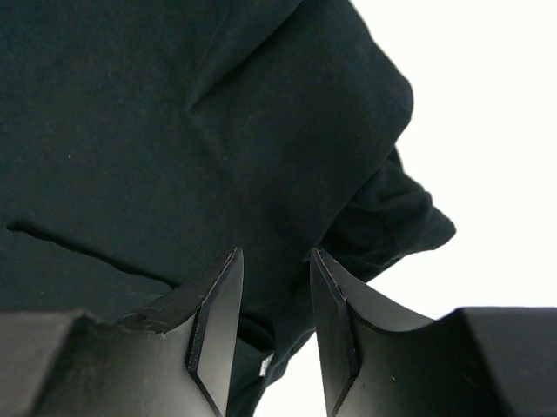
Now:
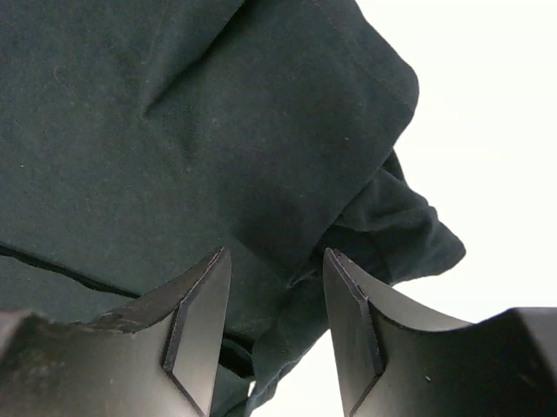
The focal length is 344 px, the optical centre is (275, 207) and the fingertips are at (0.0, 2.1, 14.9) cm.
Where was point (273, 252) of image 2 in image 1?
[294, 231]
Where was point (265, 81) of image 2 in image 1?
[295, 85]
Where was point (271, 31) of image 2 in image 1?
[302, 44]
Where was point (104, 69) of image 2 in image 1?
[153, 72]
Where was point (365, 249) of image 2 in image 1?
[374, 227]
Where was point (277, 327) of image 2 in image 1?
[295, 300]
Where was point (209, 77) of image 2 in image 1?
[248, 81]
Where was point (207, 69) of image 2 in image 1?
[247, 73]
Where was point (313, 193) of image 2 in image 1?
[330, 179]
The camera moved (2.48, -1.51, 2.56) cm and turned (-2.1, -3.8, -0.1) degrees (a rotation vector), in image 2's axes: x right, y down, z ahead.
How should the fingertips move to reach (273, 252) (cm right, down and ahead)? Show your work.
In image 1: (294, 231)
Lens distortion: small
With the camera's turn undone = (294, 231) rotated by (2.1, 3.8, 0.1) degrees = (317, 219)
Shift in x = 317 − 273 = 44 px
Pixels from centre = 317 − 275 = 42 px
Depth = (focal length × move right − pixels from centre × move ahead) / shift = (344 × 2.48 − 42 × 2.56) / 44 = (853.12 − 107.52) / 44 = 745.6 / 44 = 16.9 cm
Right of the camera = (x − centre x) × depth / focal length = (273 − 275) × 16.9 / 344 = -0.1 cm
Down from the camera = (y − centre y) × depth / focal length = (252 − 207) × 16.9 / 344 = 2.2 cm
Offset = (right, down, depth) − fingertips = (-0.1, 2.2, 16.9) − (0.0, 2.1, 14.9) = (-0.1, 0.1, 2.0) cm
Between the fingers? maybe
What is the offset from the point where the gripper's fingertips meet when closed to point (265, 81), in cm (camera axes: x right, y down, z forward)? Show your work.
In image 1: (295, 85)
Lens distortion: small
With the camera's turn undone = (295, 85) rotated by (2.1, 3.8, 0.1) degrees = (319, 70)
Shift in x = 319 − 265 = 54 px
Pixels from centre = 319 − 275 = 44 px
Depth = (focal length × move right − pixels from centre × move ahead) / shift = (344 × 2.48 − 44 × 2.56) / 54 = (853.12 − 112.64) / 54 = 740.48 / 54 = 13.7 cm
Right of the camera = (x − centre x) × depth / focal length = (265 − 275) × 13.7 / 344 = -0.4 cm
Down from the camera = (y − centre y) × depth / focal length = (81 − 207) × 13.7 / 344 = -5.0 cm
Offset = (right, down, depth) − fingertips = (-0.4, -5.0, 13.7) − (0.0, 2.1, 14.9) = (-0.4, -7.1, -1.2) cm
Between the fingers? no
